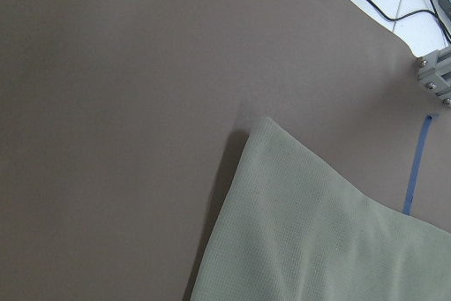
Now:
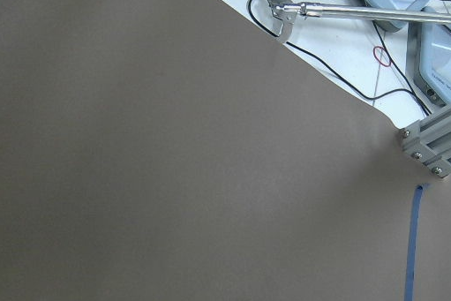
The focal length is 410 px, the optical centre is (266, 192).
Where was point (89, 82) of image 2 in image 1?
[125, 1]
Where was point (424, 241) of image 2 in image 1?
[426, 168]
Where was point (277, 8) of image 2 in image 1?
out of view
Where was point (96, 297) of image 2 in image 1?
[139, 203]
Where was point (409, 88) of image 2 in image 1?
[432, 9]
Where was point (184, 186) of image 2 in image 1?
[212, 107]
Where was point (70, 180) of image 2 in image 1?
[112, 98]
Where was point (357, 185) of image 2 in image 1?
[370, 113]
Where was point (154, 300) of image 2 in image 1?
[186, 207]
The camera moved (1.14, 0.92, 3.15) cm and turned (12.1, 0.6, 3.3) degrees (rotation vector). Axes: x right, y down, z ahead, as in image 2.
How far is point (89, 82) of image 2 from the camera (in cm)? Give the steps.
Match in image 1: (125, 1)
Lens distortion: small
With the camera's turn undone = (125, 1) rotated by (-12.1, -0.6, -3.3) degrees = (122, 105)
Shift in x = 122 - 89 = 33 px
Pixels from centre = 122 - 266 = -144 px
Depth = (focal length * move right - pixels from centre * move ahead) / shift = (410 * 1.14 - (-144) * 3.15) / 33 = (467.4 - (-453.6)) / 33 = 921 / 33 = 27.9 cm
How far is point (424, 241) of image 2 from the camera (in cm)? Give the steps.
Match in image 1: (426, 168)
Lens distortion: small
With the camera's turn undone = (426, 168) rotated by (-12.1, -0.6, -3.3) degrees = (423, 246)
Shift in y = 246 - 241 = 5 px, too small to triangulate
Estimated depth ~ 41.0 cm
